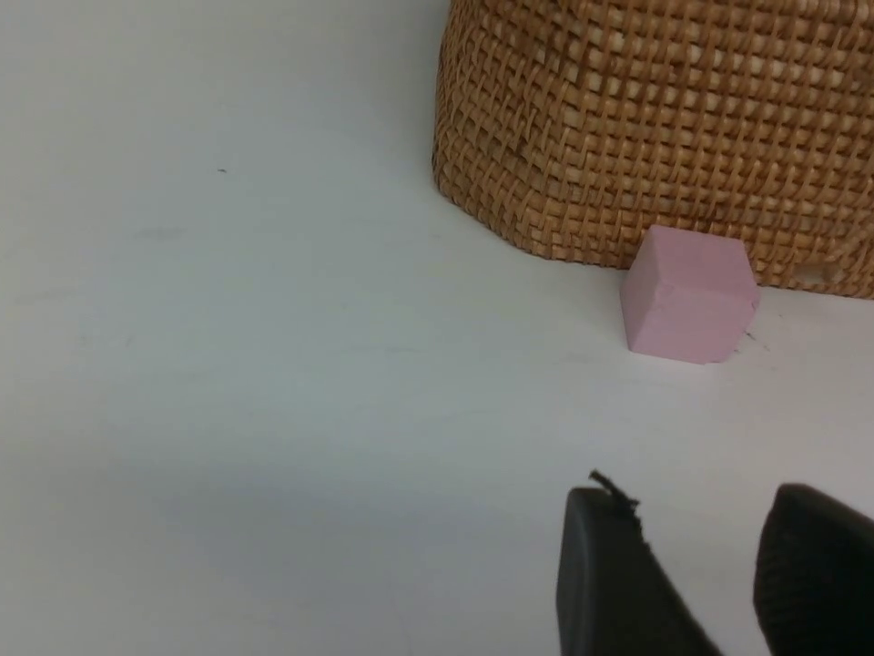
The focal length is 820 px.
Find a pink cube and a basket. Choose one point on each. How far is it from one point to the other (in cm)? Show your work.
Pink cube: at (686, 290), depth ≈ 28.4 cm
Basket: at (739, 119), depth ≈ 29.0 cm
Gap in the image plane ≈ 6.3 cm
Depth gap = 29.0 - 28.4 = 0.6 cm
Total distance = sqrt(gap in the image plane^2 + depth gap^2) = sqrt(6.3^2 + 0.6^2) = 6.3 cm
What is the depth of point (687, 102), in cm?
28.6
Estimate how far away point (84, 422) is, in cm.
24.7
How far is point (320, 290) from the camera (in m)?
0.308
